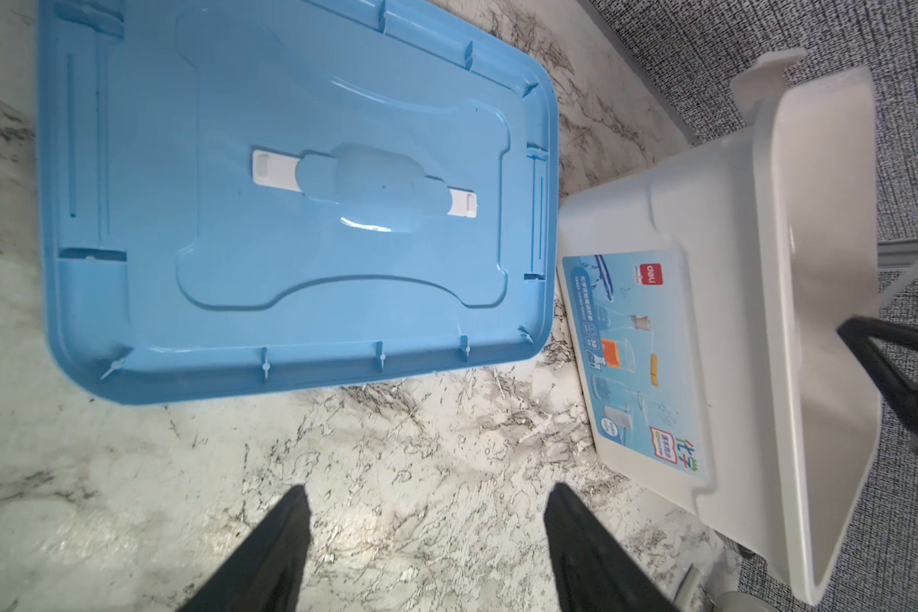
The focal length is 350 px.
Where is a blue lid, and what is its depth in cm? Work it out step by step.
Pixel: (300, 144)
Edges: (39, 190), (556, 190)
Size in the image = 556 − 39 = 517 px
Actual size ≈ 34.2 cm
Distance from the camera = focal length × actual size ÷ size in the image = 350 × 34.2 ÷ 517 = 23.2 cm
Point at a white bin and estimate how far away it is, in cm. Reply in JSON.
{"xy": [719, 252], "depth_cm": 22.1}
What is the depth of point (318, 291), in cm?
22.9
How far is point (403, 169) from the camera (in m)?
0.256
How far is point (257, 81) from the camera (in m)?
0.208
